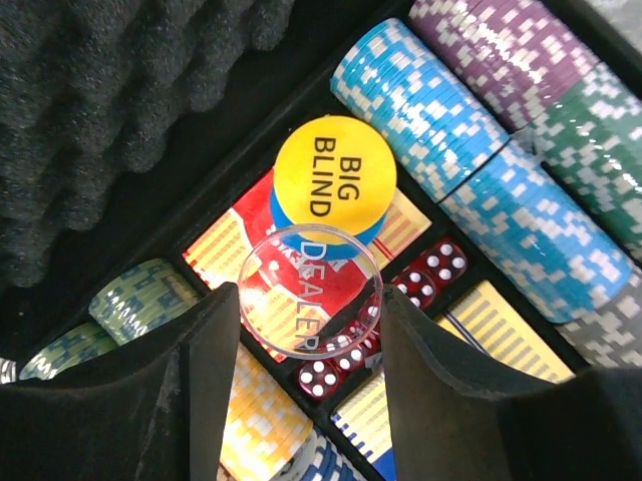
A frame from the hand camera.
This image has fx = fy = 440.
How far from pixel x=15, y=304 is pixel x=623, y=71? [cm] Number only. 26.8
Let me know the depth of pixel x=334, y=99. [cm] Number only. 18.7
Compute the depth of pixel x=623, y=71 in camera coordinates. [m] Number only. 0.171
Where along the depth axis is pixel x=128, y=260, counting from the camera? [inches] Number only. 7.3
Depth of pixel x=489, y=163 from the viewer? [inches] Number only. 6.4
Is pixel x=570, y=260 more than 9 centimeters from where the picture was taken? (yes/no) Yes.
